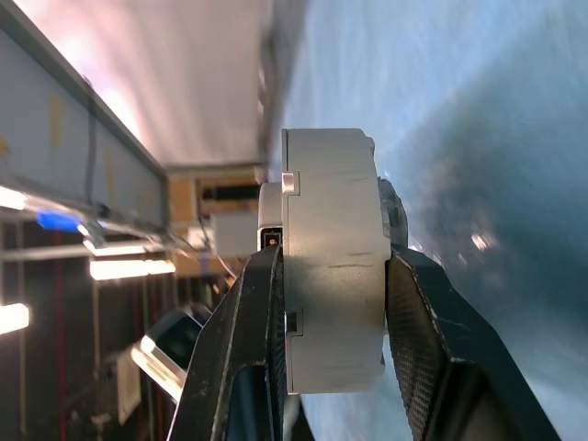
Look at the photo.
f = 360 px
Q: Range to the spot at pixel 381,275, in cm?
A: approx. 8.6 cm
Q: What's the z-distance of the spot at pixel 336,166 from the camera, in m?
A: approx. 0.099 m
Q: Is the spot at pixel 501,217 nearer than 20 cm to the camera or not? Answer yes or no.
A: yes
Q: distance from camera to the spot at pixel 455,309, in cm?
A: approx. 6.7 cm
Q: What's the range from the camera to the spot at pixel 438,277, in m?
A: approx. 0.074 m
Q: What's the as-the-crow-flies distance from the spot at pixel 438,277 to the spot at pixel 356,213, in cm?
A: approx. 2.5 cm
